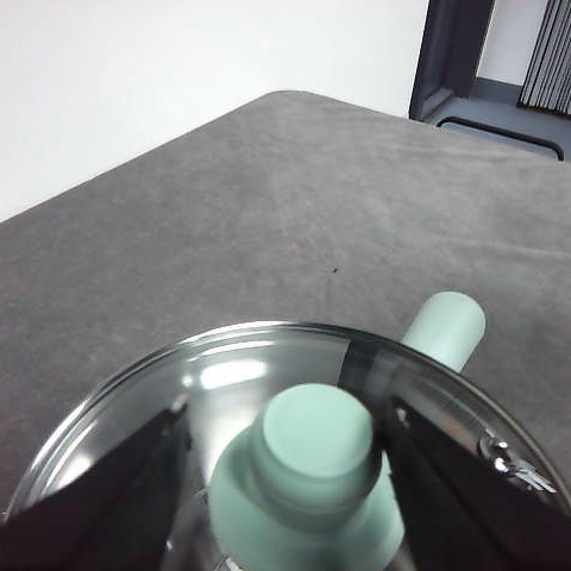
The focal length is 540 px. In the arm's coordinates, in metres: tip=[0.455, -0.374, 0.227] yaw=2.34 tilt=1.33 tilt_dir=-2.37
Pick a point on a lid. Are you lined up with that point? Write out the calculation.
Lid: pixel (232, 368)
Spot straight below the gripper: (291, 417)
Error right in the image ≈ -0.023 m
Error up in the image ≈ 0.070 m
Image right, in the arm's axes = (cos(yaw), sin(yaw)) = (cos(2.34), sin(2.34)) = (-0.696, 0.718)
Image up, in the arm's axes = (-sin(yaw), cos(yaw)) = (-0.718, -0.696)
Move = error right × image right + error up × image up = -0.023 × (-0.696, 0.718) + 0.070 × (-0.718, -0.696) = (-0.034, -0.065) m
Goal = tip + move = (0.455, -0.374) + (-0.034, -0.065) = (0.421, -0.439) m
Length of the move = √((-0.034)² + (-0.065)²) = 0.073 m
Lined up (within 0.02 m)? 0.073 ≥ 0.02, so no
